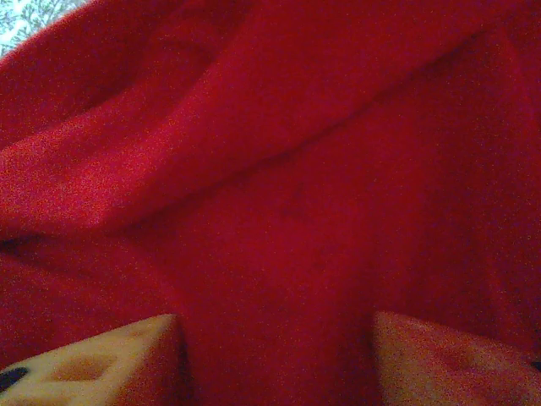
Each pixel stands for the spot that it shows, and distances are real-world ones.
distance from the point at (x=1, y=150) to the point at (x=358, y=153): 0.11 metres
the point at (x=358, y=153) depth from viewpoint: 0.10 metres
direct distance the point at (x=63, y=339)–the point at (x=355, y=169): 0.10 metres
